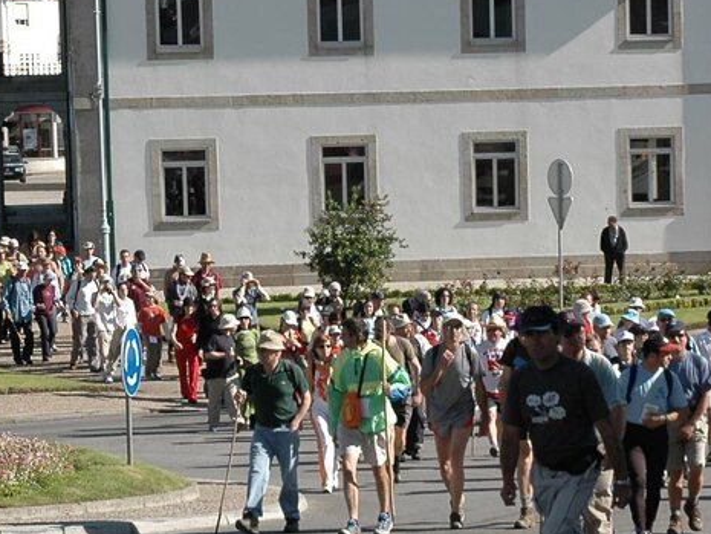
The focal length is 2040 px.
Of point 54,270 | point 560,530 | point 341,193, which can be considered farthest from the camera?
point 341,193

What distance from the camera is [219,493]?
61.2 feet

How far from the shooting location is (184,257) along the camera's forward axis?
41.0 m

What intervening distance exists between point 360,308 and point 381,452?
27.3 ft

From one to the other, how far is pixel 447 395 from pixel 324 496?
2388 mm

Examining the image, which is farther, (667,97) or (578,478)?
(667,97)

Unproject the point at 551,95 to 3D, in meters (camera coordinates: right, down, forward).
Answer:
(4.00, -3.50, 41.77)

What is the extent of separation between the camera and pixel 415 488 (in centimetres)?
1897

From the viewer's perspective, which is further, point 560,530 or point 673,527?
point 673,527

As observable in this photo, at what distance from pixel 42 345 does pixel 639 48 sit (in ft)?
52.4

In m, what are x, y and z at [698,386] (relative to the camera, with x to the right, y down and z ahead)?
(2.50, 0.87, 14.96)

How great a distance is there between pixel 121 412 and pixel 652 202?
18.3 meters

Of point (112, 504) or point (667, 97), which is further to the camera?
point (667, 97)

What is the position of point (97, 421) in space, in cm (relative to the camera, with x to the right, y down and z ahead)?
(-327, 196, 2577)

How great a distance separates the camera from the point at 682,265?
138 feet

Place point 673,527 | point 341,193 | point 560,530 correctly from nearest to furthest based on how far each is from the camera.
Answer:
point 560,530, point 673,527, point 341,193

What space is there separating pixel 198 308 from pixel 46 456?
346 inches

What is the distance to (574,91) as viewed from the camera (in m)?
41.8

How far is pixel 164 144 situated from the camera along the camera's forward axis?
4090 cm

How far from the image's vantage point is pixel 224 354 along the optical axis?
2409cm

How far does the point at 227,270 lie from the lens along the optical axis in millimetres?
41351

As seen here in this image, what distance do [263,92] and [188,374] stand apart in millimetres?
14461

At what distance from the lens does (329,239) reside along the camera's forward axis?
1299 inches
